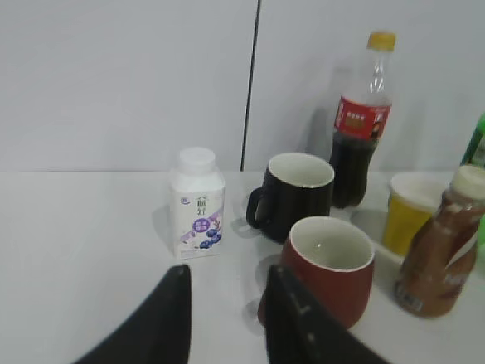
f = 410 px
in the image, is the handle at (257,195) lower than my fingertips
no
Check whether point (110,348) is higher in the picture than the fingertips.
no
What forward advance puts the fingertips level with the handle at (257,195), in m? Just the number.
0.330
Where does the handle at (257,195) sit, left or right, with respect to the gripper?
right
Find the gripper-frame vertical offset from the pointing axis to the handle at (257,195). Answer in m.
down 0.103
